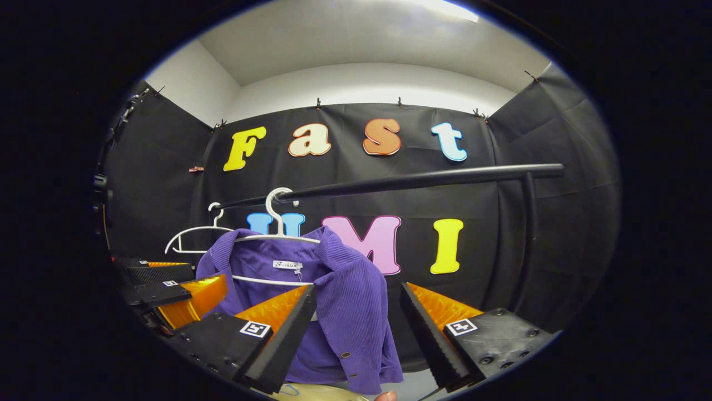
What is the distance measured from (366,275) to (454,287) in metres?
0.699

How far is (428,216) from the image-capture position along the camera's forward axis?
0.781m

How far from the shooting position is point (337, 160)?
861mm

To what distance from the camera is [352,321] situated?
0.266 m

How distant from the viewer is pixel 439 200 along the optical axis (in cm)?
79.4

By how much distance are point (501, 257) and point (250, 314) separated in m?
1.061

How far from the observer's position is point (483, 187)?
79.2cm

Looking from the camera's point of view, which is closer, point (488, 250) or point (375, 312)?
point (375, 312)

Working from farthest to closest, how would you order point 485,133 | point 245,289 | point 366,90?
point 366,90
point 485,133
point 245,289

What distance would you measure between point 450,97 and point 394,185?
1558 mm

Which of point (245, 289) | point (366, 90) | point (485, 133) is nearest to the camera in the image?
point (245, 289)

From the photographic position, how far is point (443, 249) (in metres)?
0.747

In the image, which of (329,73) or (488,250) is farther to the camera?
(329,73)

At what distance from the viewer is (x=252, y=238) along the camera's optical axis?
0.275m

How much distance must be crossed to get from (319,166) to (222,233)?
0.690m

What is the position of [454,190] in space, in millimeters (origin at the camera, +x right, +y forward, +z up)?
(488, 799, 83)

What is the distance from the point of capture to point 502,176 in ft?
0.462

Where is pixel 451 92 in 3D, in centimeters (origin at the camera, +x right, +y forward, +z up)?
(85.1, 112.7, 113.9)

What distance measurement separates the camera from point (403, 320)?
0.685 m

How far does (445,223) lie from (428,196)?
16.9cm

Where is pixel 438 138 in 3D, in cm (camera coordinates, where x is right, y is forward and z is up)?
(44.7, 85.1, 41.2)

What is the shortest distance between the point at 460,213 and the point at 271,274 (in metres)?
0.837
